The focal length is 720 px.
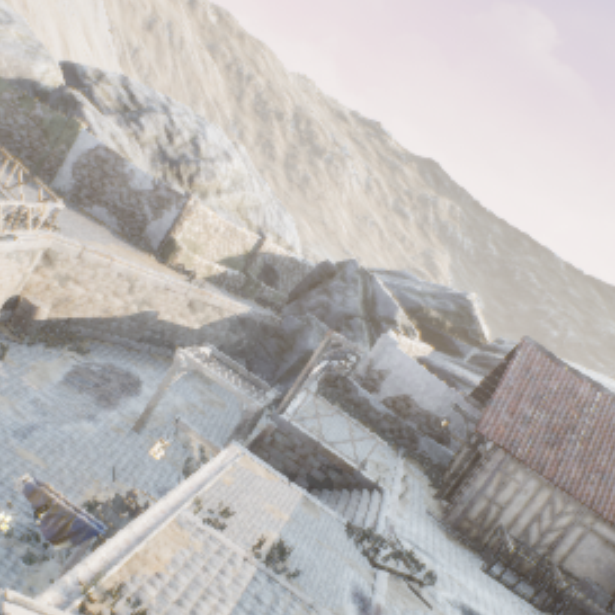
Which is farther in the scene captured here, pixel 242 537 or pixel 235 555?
pixel 242 537

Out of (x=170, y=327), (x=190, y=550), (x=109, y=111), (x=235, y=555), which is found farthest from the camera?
(x=109, y=111)

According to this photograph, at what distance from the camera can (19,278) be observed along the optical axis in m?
24.1

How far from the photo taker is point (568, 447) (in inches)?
849

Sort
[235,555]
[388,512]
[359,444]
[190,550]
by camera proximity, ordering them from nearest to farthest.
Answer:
1. [190,550]
2. [235,555]
3. [388,512]
4. [359,444]

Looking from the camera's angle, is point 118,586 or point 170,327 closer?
point 118,586

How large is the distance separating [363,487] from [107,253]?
13.1 m

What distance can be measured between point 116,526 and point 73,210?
63.0ft

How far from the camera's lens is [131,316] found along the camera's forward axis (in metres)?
29.5

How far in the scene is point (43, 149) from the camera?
32.9m

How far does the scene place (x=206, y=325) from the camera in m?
33.2

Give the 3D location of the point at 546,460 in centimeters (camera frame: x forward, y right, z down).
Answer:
(2107, 703, 463)

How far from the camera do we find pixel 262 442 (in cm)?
2176

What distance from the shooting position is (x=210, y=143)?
44.6 metres

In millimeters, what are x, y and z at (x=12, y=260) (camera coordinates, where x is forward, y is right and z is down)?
(22581, -9242, -1350)

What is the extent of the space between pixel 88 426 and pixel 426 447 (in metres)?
12.7

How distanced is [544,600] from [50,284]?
1915 cm

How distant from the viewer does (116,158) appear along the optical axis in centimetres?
3296

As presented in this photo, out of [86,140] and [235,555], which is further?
[86,140]

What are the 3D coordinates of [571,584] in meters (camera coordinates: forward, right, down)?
(19.52, 7.31, 7.79)

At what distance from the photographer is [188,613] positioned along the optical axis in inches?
384

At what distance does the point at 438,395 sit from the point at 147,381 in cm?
1126

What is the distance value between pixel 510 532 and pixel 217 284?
788 inches
